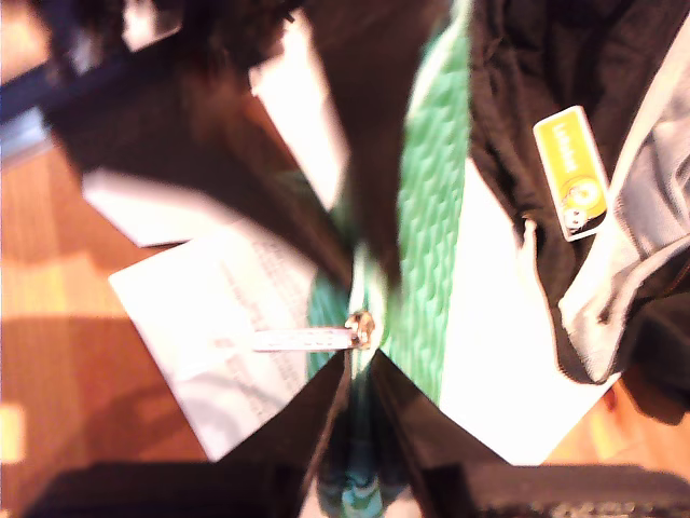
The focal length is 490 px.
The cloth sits 409 mm from the camera.
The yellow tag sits 368 mm from the camera.
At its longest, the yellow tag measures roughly 100 mm.
